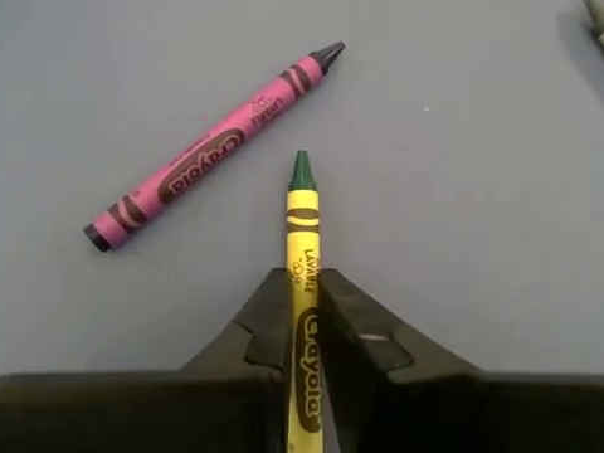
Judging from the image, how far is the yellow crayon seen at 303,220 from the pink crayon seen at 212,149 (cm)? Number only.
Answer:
3.1
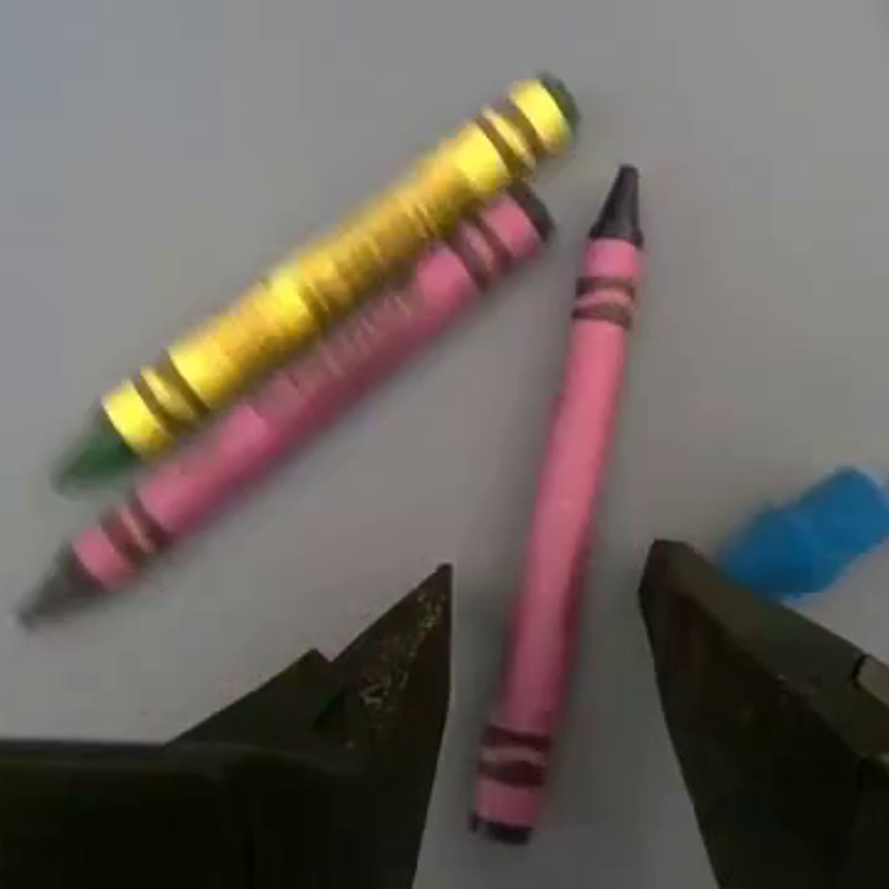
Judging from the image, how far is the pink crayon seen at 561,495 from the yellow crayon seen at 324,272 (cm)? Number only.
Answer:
4.3
